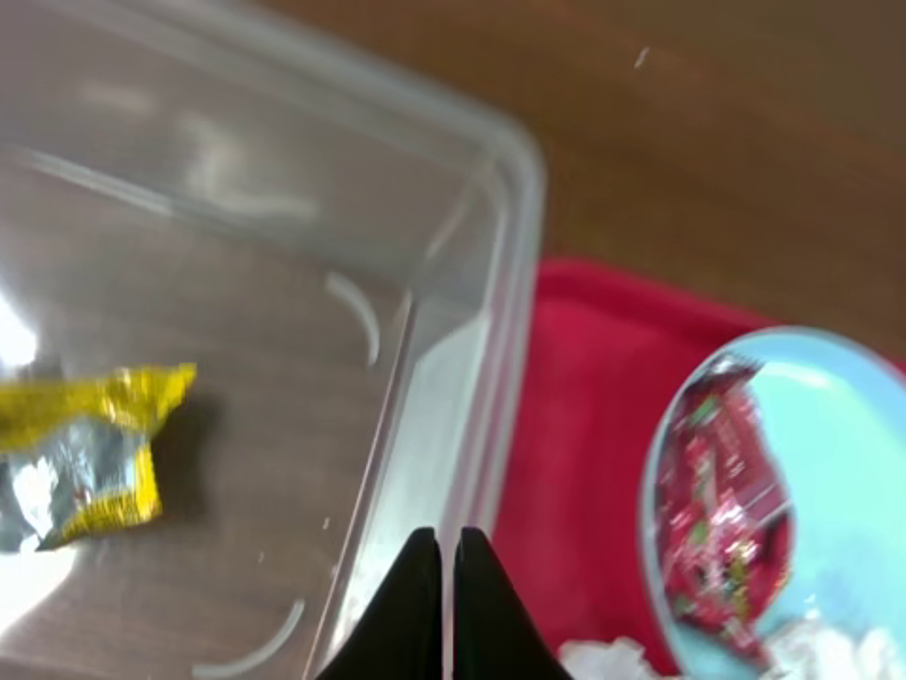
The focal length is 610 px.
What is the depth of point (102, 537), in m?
0.197
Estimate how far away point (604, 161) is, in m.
0.311
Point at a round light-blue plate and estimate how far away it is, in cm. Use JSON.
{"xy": [899, 573], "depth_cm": 28.0}
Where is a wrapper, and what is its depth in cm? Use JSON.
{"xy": [723, 499], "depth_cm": 24.7}
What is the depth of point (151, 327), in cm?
22.1
